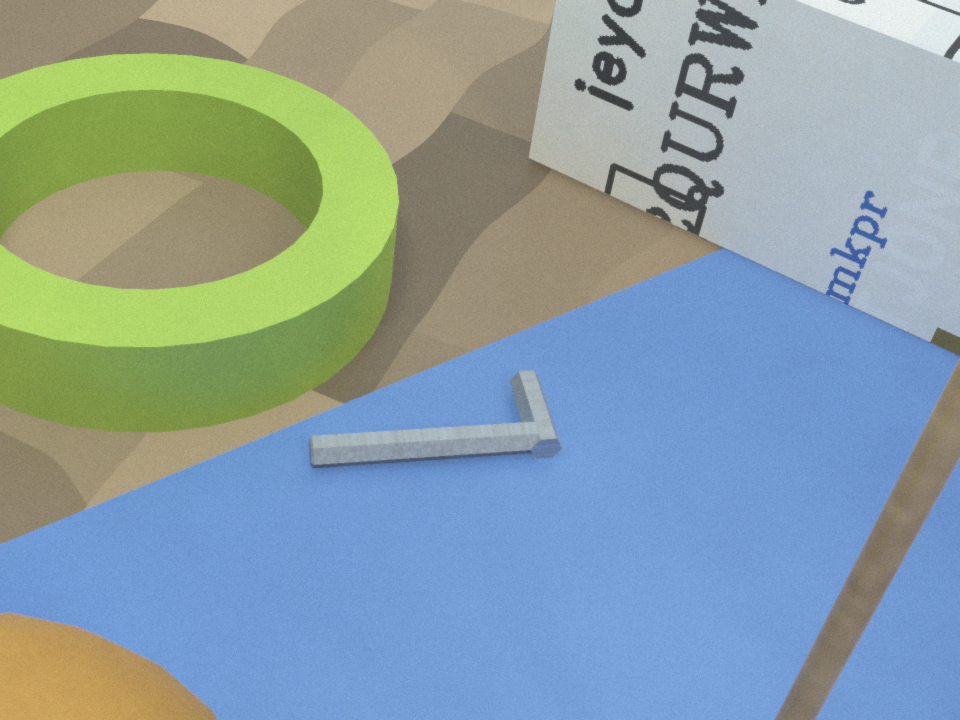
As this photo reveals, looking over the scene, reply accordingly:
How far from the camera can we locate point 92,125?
1.028ft

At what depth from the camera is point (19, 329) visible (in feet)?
0.809

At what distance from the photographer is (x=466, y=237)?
32.4cm

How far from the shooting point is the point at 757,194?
1.043 ft

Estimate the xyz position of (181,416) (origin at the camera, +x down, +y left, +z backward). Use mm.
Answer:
(12, 61, -262)

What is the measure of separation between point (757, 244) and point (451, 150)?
88mm

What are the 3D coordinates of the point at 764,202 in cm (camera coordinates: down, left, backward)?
(-3.9, -7.1, -31.8)

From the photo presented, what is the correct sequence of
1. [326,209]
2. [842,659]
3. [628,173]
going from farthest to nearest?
[628,173]
[326,209]
[842,659]

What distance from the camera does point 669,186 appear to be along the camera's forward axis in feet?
1.086

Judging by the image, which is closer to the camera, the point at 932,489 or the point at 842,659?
the point at 932,489

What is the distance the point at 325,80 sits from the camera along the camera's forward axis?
1.218 feet

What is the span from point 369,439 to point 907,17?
152 millimetres

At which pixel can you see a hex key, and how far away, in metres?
[449, 439], 0.263 metres

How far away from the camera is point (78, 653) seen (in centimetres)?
14.9

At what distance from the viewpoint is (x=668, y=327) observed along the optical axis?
0.307m

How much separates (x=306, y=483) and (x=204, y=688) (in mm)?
50

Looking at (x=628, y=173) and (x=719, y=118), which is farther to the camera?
(x=628, y=173)

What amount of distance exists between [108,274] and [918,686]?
0.644 feet
